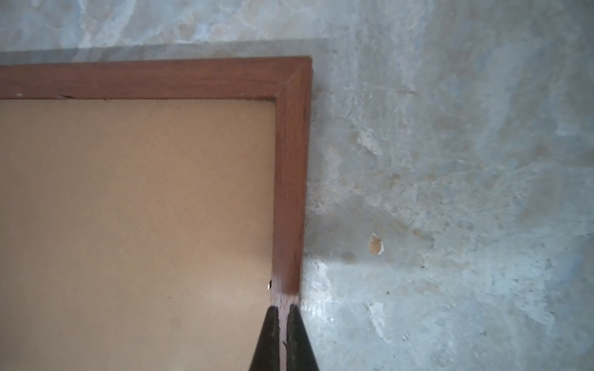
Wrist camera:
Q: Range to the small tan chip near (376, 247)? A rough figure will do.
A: ~0.11 metres
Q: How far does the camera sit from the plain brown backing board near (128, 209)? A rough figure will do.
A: ~0.12 metres
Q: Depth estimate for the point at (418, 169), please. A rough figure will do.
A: ~0.10 metres
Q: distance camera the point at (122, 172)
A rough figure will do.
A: ~0.12 metres
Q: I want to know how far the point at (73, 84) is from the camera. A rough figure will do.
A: ~0.11 metres
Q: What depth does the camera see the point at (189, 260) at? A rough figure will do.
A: ~0.13 metres
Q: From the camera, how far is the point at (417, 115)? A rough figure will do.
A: ~0.10 metres
